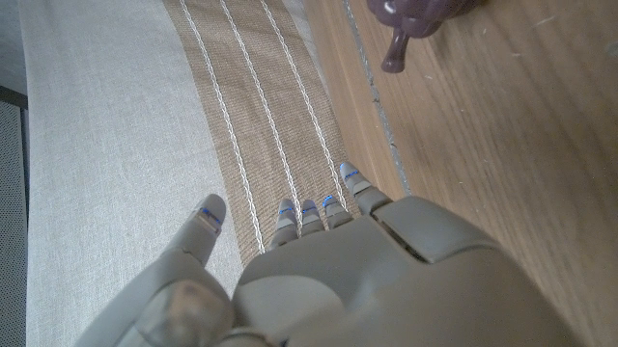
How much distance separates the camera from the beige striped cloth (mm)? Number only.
555

